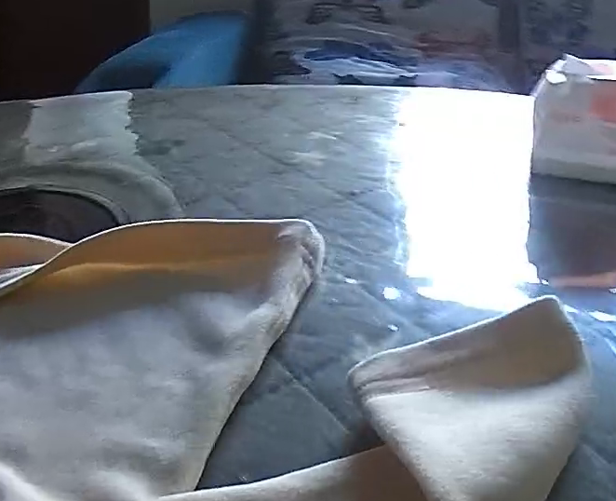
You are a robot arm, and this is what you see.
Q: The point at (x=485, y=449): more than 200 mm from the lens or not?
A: No.
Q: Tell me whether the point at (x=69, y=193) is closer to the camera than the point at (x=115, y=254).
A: No.
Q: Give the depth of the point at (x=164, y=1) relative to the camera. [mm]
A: It's roughly 2044 mm from the lens.
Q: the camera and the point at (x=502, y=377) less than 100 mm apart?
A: No.
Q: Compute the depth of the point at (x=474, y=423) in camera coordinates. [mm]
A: 171 mm or so.
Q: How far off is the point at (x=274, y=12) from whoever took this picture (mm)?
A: Maybe 1799 mm.
